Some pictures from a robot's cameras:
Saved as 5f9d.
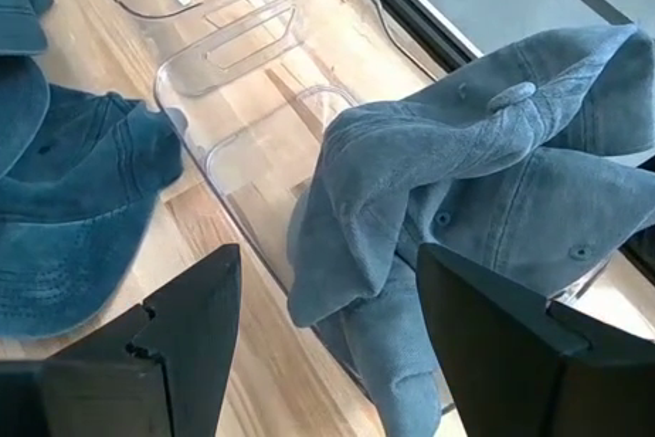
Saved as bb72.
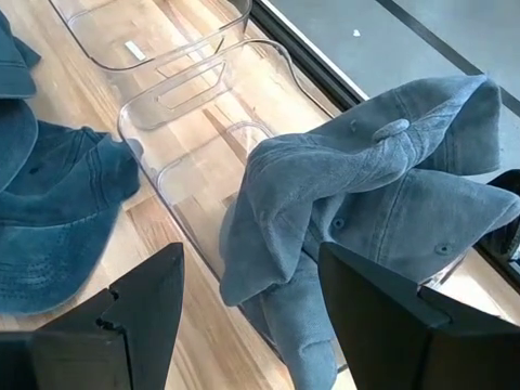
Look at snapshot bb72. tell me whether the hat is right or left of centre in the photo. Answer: left
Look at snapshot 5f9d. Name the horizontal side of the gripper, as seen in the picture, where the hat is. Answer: left
